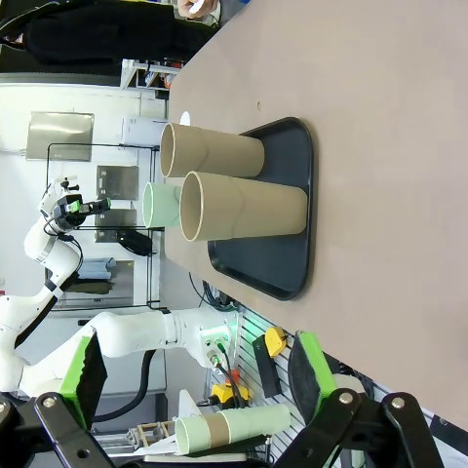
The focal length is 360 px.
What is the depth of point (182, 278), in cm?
363.7
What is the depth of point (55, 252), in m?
0.967
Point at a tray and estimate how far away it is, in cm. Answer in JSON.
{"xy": [271, 265], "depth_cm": 54.6}
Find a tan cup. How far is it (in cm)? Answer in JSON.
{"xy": [221, 207], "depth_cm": 39.9}
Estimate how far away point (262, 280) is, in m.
0.571
